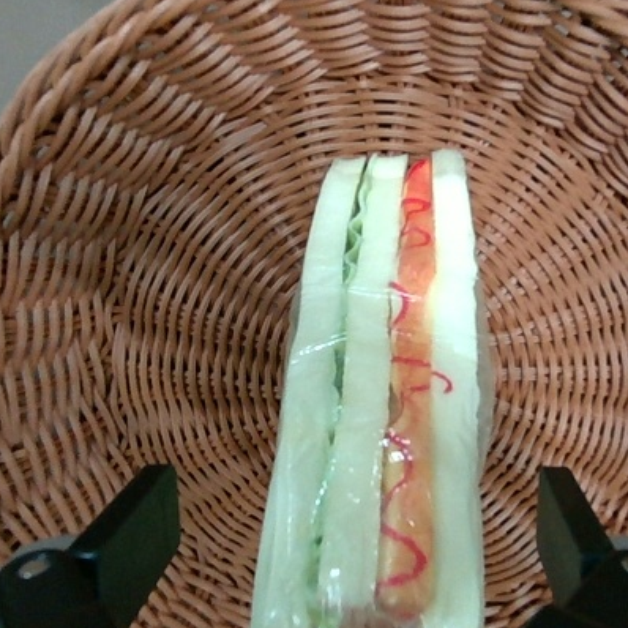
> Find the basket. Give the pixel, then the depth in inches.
(136, 254), 9.2 inches
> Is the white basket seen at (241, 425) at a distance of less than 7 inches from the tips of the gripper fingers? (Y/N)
The camera can't see the white basket from here.
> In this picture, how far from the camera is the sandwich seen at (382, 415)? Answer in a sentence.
Along the camera's viewing axis, the sandwich seen at (382, 415) is 6.0 inches out.
